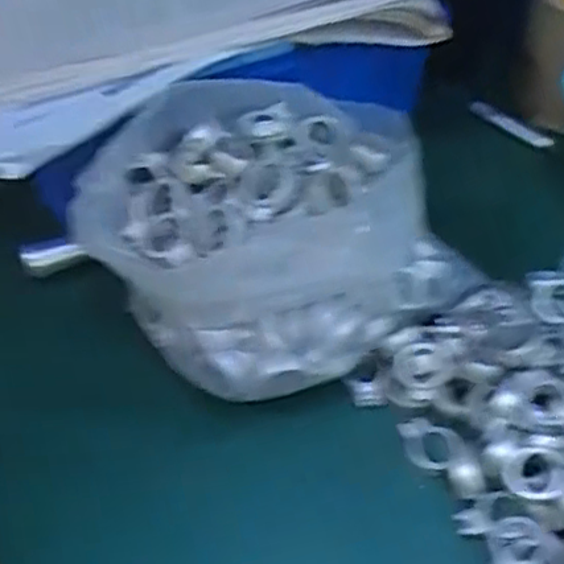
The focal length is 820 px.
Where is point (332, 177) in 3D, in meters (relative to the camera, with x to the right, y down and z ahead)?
(0.025, -0.051, 0.408)

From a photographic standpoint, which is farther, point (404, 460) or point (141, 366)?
point (141, 366)

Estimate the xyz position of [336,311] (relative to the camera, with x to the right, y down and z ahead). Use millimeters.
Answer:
(28, 15, 417)

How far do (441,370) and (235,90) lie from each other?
0.636ft

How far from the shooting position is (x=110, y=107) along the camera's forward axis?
0.480 meters

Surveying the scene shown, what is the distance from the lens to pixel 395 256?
1.343ft

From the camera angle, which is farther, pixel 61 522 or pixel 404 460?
pixel 61 522

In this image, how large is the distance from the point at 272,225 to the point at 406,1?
0.657 feet

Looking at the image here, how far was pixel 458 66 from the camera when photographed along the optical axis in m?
0.573

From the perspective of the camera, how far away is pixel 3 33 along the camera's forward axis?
868mm

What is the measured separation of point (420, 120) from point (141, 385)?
11.09 inches

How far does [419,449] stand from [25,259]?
0.268 metres

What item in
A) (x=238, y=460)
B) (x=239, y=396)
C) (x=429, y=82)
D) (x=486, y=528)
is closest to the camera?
(x=486, y=528)

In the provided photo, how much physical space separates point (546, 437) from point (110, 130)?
0.931 feet

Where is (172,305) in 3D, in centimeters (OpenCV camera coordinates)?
(-5.4, 1.2, 40.9)

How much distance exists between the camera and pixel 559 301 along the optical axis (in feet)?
1.364

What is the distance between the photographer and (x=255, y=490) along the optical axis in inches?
18.67

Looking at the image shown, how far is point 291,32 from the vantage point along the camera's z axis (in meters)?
0.513

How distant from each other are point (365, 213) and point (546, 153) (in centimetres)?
25.4

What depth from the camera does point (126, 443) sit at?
498 millimetres

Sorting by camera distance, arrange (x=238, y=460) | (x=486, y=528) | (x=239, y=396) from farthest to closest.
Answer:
(x=238, y=460) > (x=239, y=396) > (x=486, y=528)

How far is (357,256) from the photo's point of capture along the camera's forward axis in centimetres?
38.5

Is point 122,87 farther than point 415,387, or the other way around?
point 122,87
